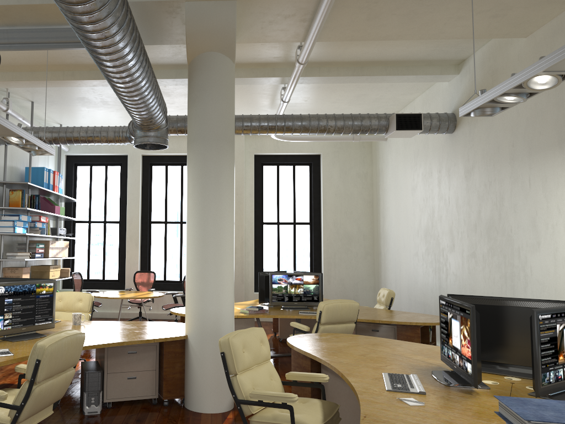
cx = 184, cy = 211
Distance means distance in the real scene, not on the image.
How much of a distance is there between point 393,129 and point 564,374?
192 inches

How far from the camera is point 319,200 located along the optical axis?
38.4 ft

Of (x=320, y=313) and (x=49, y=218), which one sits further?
(x=49, y=218)

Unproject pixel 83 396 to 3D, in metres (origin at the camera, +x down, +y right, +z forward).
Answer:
(1.84, -1.01, 4.88)

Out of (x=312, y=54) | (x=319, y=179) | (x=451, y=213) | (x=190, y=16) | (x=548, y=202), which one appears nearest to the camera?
(x=190, y=16)

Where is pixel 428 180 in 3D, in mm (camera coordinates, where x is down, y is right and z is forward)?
(-544, 4179, 8392)

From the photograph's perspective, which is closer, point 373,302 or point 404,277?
point 404,277

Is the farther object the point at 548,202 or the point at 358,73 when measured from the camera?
the point at 358,73

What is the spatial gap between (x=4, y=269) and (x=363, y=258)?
781 cm

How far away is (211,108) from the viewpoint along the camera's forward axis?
5.13 meters

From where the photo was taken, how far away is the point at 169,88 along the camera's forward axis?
8.56m

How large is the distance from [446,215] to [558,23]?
3278mm

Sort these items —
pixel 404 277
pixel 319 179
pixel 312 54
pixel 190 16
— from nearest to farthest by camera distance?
pixel 190 16, pixel 312 54, pixel 404 277, pixel 319 179

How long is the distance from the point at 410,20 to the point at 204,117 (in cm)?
250

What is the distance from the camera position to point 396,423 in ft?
8.27

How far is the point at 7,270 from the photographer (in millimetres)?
8715

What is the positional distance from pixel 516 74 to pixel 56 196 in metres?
8.64

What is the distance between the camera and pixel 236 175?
1147 cm

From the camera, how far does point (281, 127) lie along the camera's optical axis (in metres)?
7.60

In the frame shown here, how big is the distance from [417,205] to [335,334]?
4649mm

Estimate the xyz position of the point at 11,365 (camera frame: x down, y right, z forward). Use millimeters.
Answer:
(2131, -2406, 6811)

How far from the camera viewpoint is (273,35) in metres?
5.74

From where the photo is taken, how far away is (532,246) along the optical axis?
18.4 feet
